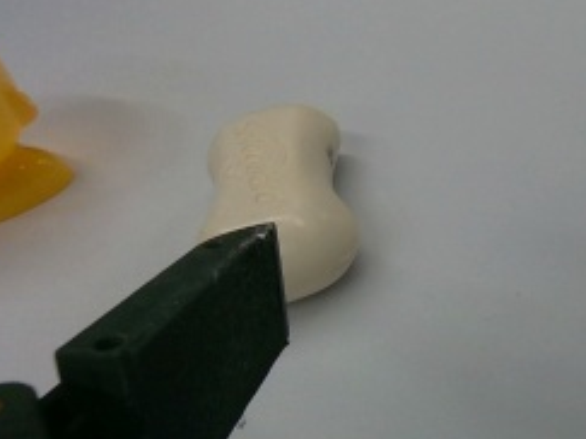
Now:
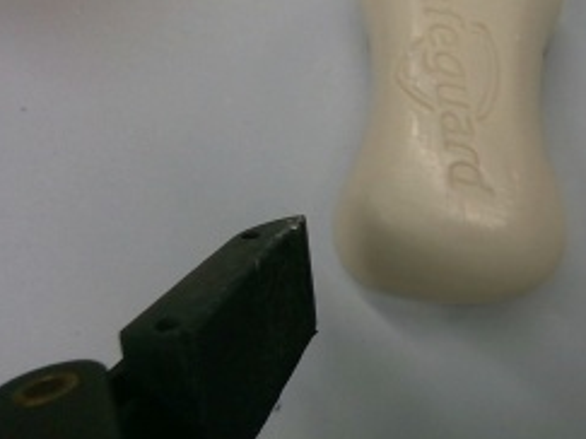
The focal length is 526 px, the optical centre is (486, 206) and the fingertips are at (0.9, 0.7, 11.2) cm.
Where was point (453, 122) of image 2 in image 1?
[257, 179]
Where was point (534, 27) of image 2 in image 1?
[309, 134]
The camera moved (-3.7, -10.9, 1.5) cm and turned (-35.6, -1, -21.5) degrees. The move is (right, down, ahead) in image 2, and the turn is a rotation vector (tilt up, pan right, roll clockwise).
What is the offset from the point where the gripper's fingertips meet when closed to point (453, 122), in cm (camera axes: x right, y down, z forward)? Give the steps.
Same point in image 1: (257, 179)
Lens distortion: small
Without the rotation = (257, 179) rotated by (35.6, 1, 21.5) degrees = (301, -328)
Parallax in y = -328 − 122 = -450 px
Pixels from centre = -328 − 206 = -534 px
Depth = (focal length × move down − pixels from centre × move ahead) / parallax = (526 × (-10.9) − (-534) × 1.5) / (-450) = (-5733.4 − (-801)) / (-450) = -4932.4 / (-450) = 11.0 cm
Right of the camera = (x − centre x) × depth / focal length = (453 − 486) × 11.0 / 526 = -0.7 cm
Down from the camera = (y − centre y) × depth / focal length = (122 − 206) × 11.0 / 526 = -1.8 cm
Offset = (right, down, depth) − fingertips = (-0.7, -1.8, 11.0) − (0.9, 0.7, 11.2) = (-1.6, -2.5, -0.2) cm
Between the fingers? no
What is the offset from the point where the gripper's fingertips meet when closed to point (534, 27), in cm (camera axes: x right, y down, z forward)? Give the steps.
Same point in image 1: (309, 134)
Lens distortion: small
Without the rotation = (309, 134) rotated by (35.6, 1, 21.5) degrees = (381, -380)
Parallax in y = -380 − 27 = -407 px
Pixels from centre = -380 − 206 = -586 px
Depth = (focal length × move down − pixels from centre × move ahead) / parallax = (526 × (-10.9) − (-586) × 1.5) / (-407) = (-5733.4 − (-879)) / (-407) = -4854.4 / (-407) = 11.9 cm
Right of the camera = (x − centre x) × depth / focal length = (534 − 486) × 11.9 / 526 = 1.1 cm
Down from the camera = (y − centre y) × depth / focal length = (27 − 206) × 11.9 / 526 = -4.0 cm
Offset = (right, down, depth) − fingertips = (1.1, -4.0, 11.9) − (0.9, 0.7, 11.2) = (0.2, -4.7, 0.7) cm
Between the fingers? no
